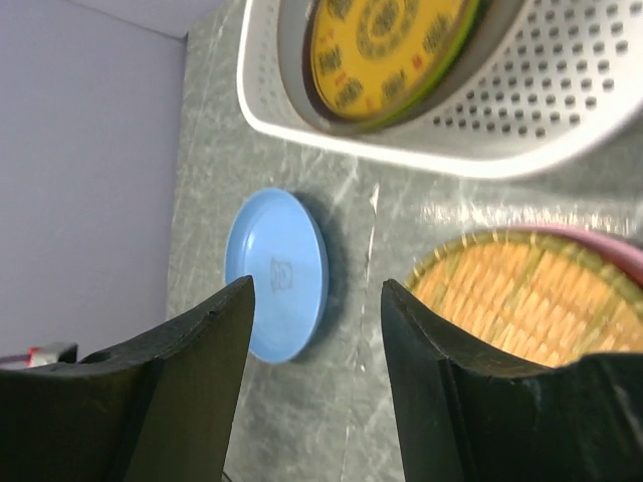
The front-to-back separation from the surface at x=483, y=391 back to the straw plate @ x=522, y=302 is 0.20m.
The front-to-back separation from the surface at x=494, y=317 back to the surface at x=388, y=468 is 0.09m.
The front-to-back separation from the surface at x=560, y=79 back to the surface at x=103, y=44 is 0.42m.
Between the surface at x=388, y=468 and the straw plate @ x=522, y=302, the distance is 0.21m.
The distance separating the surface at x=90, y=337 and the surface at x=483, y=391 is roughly 0.81m.
